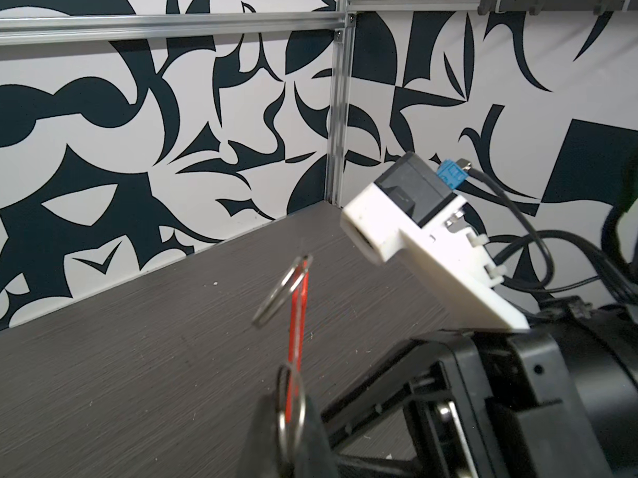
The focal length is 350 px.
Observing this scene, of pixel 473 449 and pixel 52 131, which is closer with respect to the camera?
pixel 473 449

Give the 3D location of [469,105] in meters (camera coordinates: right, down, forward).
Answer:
(0.277, -0.235, 0.675)

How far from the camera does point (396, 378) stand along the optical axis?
146 mm

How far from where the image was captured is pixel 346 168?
95.6 centimetres

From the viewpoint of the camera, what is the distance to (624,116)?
53.3 centimetres

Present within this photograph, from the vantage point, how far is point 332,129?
3.004ft

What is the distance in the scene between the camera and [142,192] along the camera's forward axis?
2.080ft

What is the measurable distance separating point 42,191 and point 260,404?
0.620 meters

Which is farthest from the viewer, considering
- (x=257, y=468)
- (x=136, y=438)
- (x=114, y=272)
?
(x=114, y=272)

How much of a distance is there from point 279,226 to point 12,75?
56.0 cm

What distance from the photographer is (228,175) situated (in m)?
0.756

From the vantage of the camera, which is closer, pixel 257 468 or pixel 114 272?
pixel 257 468

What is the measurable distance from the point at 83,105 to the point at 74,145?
0.062m

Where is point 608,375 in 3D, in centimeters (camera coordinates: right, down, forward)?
(10.6, 4.7, 14.5)

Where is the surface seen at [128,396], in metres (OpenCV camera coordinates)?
(-0.259, 0.197, 0.456)

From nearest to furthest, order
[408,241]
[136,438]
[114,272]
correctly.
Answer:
[408,241]
[136,438]
[114,272]

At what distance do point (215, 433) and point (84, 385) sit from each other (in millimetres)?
202

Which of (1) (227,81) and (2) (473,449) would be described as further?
(1) (227,81)

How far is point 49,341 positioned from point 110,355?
0.111m

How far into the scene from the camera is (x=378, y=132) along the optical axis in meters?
0.841

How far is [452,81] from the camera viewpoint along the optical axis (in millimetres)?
683

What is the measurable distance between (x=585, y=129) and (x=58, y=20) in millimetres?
781

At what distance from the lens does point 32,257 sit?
1.776 feet
